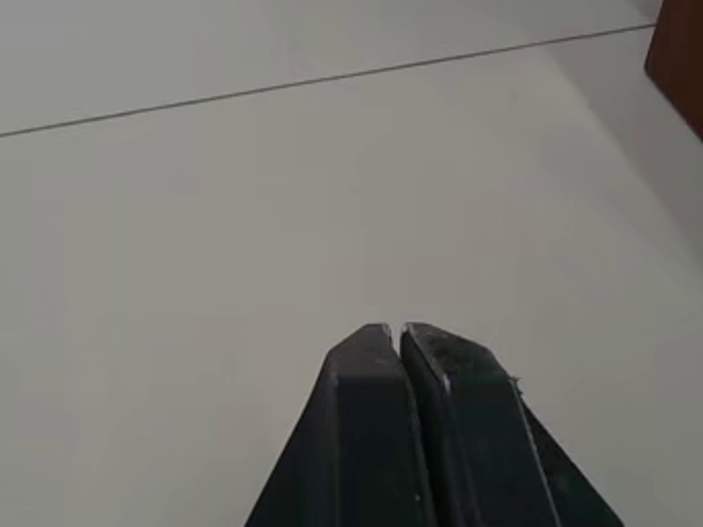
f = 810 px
Estimate the distance between the camera and the surface at (365,446).
A. 6.8 cm
B. 4.7 cm
A. 6.8 cm

Which is the far one, the surface at (439,437) or the surface at (283,56)?
A. the surface at (283,56)
B. the surface at (439,437)
A. the surface at (283,56)

The surface at (617,130) and the surface at (365,446): distance?
A. 11.1 cm
B. 16.9 cm
C. 25.6 cm
D. 7.3 cm
B. 16.9 cm

Of the surface at (513,482) and the surface at (689,267), which has the smaller depth?
A. the surface at (689,267)
B. the surface at (513,482)
B. the surface at (513,482)

